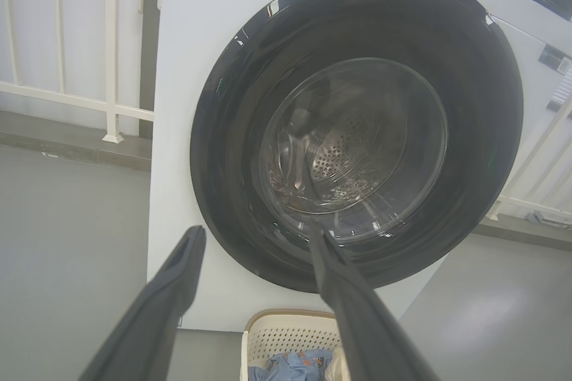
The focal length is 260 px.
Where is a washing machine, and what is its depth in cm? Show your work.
Position in the image: (345, 107)
Edges: (152, 165), (512, 165)
Span in pixels = 512 − 152 = 360 px
Physical span ≈ 54.2 cm
Distance = focal length × physical span ÷ span in pixels = 260 × 54.2 ÷ 360 = 39.1 cm
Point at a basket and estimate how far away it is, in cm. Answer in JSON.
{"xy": [282, 331], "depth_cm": 55.3}
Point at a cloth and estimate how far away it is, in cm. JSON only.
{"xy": [291, 366], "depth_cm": 47.9}
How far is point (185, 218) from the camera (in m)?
0.427
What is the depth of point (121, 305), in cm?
60.0
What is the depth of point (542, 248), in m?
1.606
